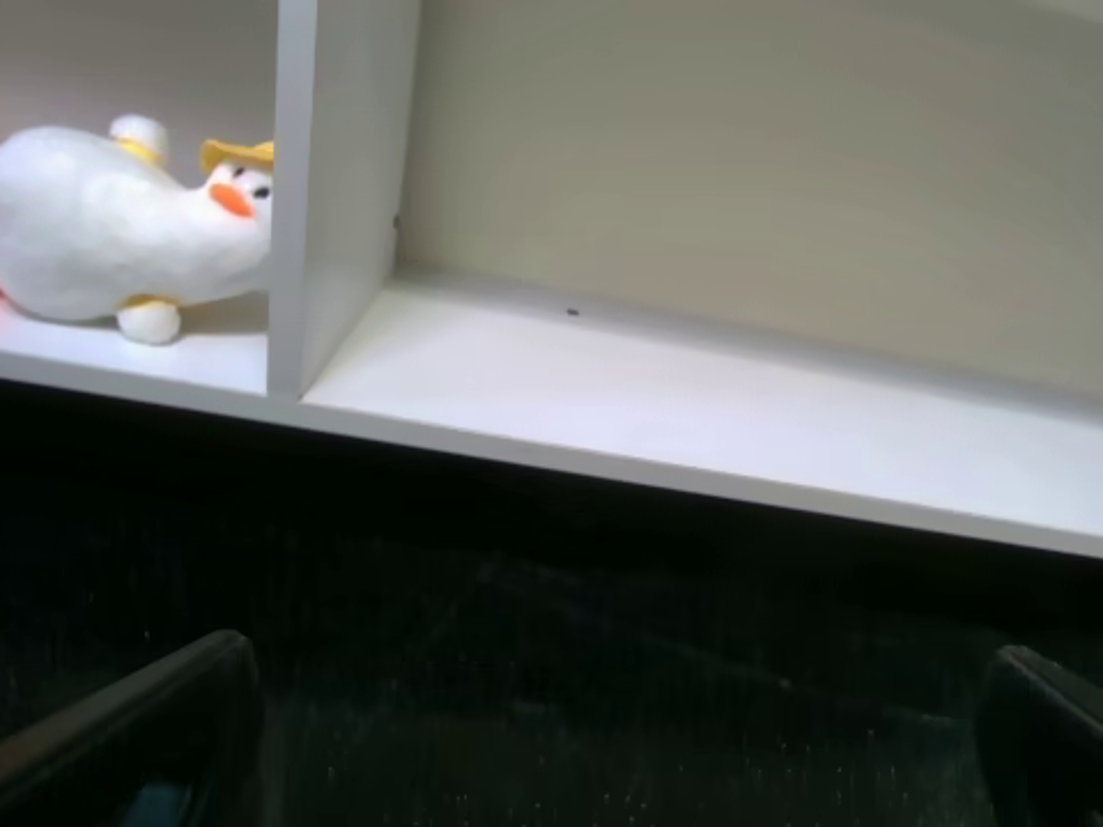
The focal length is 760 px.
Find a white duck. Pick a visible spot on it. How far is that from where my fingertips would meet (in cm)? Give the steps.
Where the fingertips would meet: at (621, 652), depth ≈ 9.9 cm
White duck: at (99, 242), depth ≈ 28.2 cm
Ahead = object depth - fingertip depth = 28.2 - 9.9 = 18.3 cm
Right of the fingertips ≈ -19.6 cm
Down from the fingertips ≈ -9.8 cm
Distance = √(ahead² + right² + down²) = √(18.3² + (-19.6)² + (-9.8)²) = 28.5 cm
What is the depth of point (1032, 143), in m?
0.459
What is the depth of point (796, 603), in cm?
39.8
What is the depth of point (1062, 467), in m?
0.423
